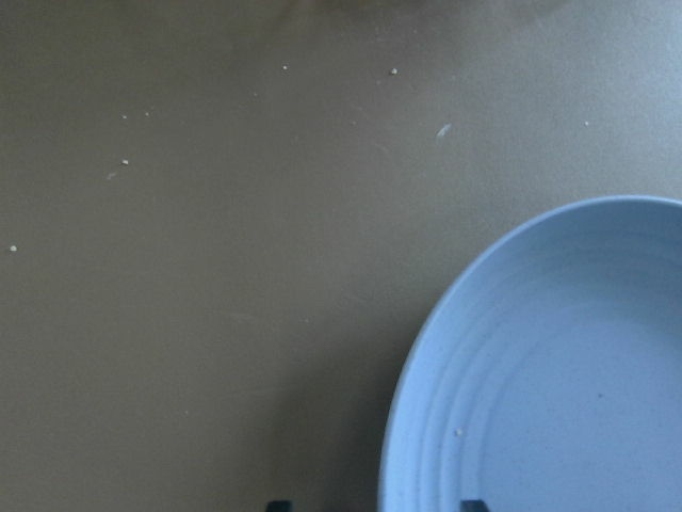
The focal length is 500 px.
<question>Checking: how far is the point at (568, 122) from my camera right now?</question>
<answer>Roughly 23.6 cm from the viewpoint.</answer>
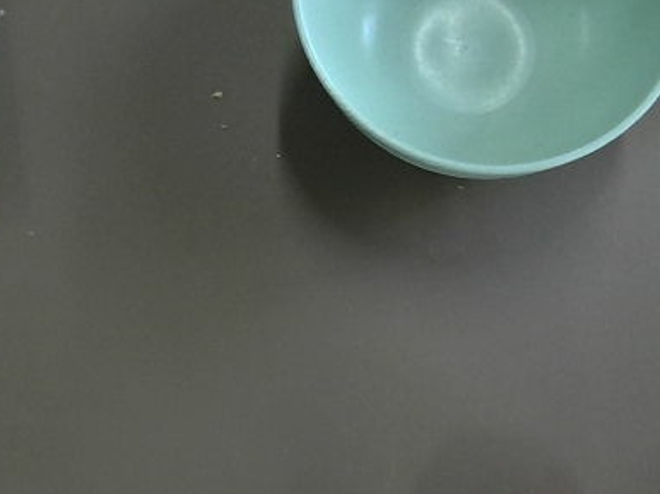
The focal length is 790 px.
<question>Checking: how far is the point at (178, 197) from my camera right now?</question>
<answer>Roughly 31.9 cm from the viewpoint.</answer>
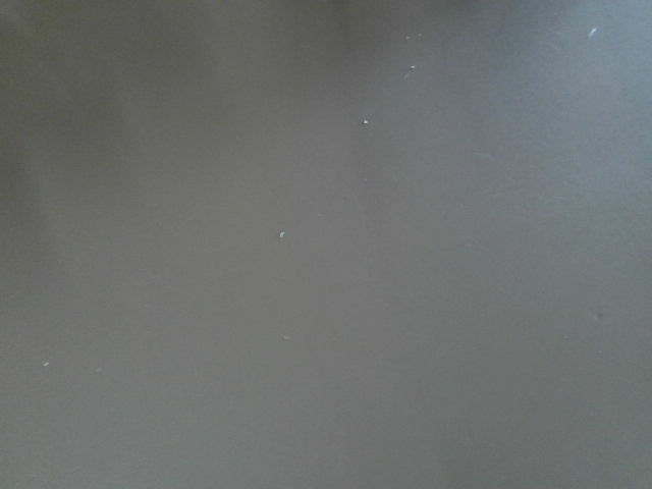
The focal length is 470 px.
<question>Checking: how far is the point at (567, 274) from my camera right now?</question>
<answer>Roughly 32.8 cm from the viewpoint.</answer>
